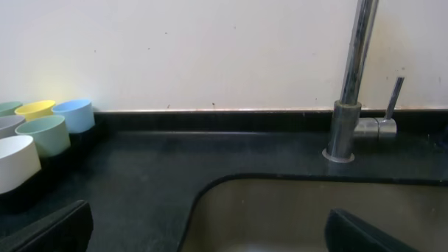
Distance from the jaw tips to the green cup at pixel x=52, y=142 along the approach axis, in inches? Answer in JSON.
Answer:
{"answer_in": 10.6}
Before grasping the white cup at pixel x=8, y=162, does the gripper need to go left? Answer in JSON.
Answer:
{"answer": true}
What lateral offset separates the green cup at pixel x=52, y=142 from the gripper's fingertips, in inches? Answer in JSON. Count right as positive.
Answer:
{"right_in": -10.7}
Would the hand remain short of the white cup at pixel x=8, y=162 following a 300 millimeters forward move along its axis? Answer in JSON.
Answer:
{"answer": false}
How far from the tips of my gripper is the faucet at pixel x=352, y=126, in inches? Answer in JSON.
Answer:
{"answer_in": 13.2}
